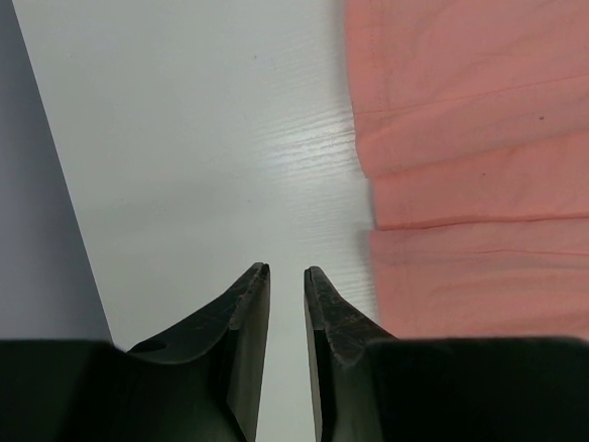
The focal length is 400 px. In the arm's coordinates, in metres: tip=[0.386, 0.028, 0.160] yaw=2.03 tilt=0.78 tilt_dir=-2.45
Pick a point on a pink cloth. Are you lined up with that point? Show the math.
Pink cloth: at (485, 80)
Going straight down, the gripper lands at: (337, 221)
Error right in the picture ~ 0.096 m
Error up in the picture ~ 0.093 m
Picture right, in the arm's axes = (cos(yaw), sin(yaw)) = (cos(2.03), sin(2.03)) = (-0.443, 0.896)
Picture up, in the arm's axes = (-sin(yaw), cos(yaw)) = (-0.896, -0.443)
Move = error right * picture right + error up * picture up = 0.096 * (-0.443, 0.896) + 0.093 * (-0.896, -0.443) = (-0.126, 0.045) m
Target = tip + move = (0.386, 0.028) + (-0.126, 0.045) = (0.260, 0.073) m
Distance to move = sqrt((-0.126)**2 + 0.045**2) = 0.134 m
Lined up (within 0.02 m)? 0.134 >= 0.02, so no
